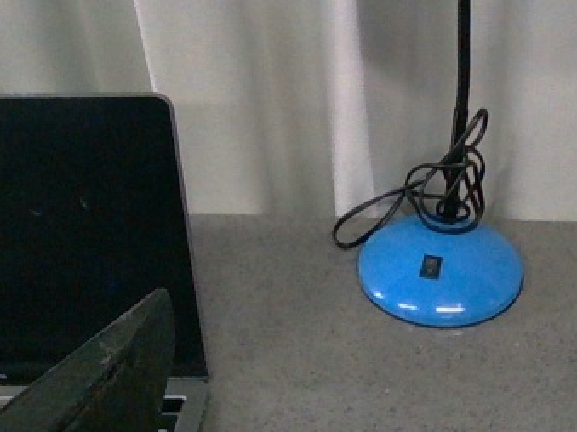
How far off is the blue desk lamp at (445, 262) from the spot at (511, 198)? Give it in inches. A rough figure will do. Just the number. 5
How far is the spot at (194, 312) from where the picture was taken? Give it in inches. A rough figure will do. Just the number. 18
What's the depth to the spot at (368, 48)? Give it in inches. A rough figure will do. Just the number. 21
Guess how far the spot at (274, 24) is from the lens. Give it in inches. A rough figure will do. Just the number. 24
